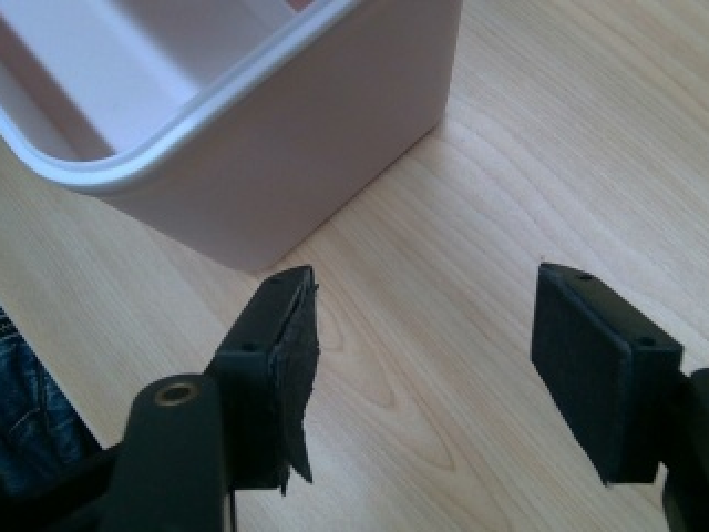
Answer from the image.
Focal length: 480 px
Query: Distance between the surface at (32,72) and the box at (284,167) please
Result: Estimated: 8.6 cm.
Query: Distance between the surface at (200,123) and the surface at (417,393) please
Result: Estimated: 15.7 cm.
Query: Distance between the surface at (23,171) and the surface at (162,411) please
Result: Estimated: 28.0 cm.
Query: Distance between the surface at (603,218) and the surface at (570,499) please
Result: Estimated: 13.4 cm.
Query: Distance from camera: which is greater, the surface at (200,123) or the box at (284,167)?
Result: The box at (284,167) sits farther back.
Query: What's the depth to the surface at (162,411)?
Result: Around 6.5 cm.
